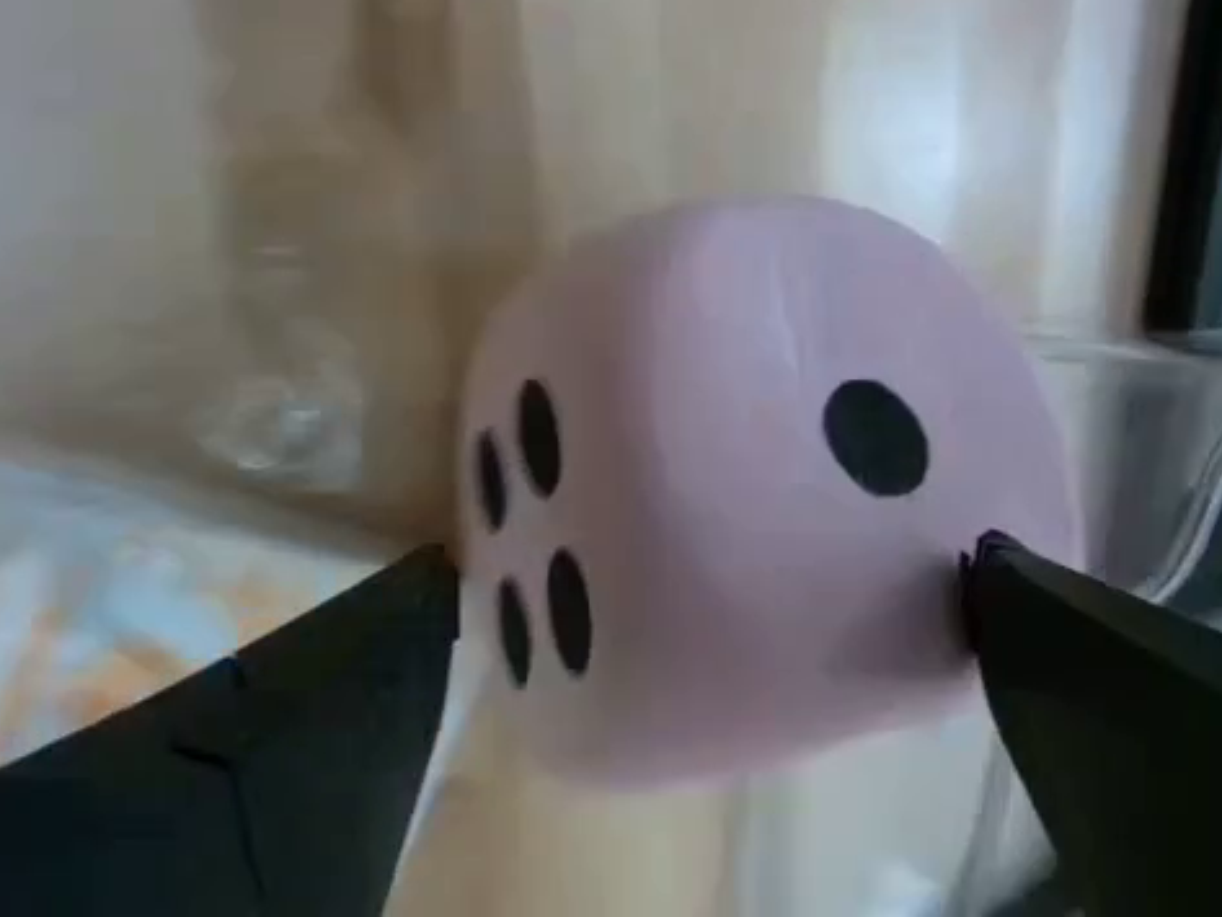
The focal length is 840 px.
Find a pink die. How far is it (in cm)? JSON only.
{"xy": [755, 479], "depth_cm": 9.6}
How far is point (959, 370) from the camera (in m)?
0.117
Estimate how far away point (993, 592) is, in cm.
9.7
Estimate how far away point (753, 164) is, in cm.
19.2
